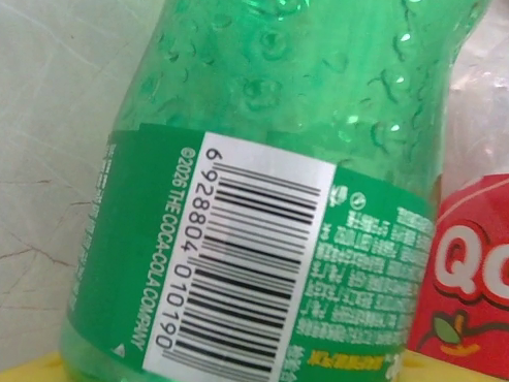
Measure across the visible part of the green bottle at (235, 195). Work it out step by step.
Physical span ≈ 5.3 cm
Edge pixels: (104, 162), (430, 244)
Apparent span = √((430 - 104)² + (244 - 162)²) = 336 px
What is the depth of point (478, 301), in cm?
9.5
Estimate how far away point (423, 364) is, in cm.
7.7
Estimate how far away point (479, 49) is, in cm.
14.7
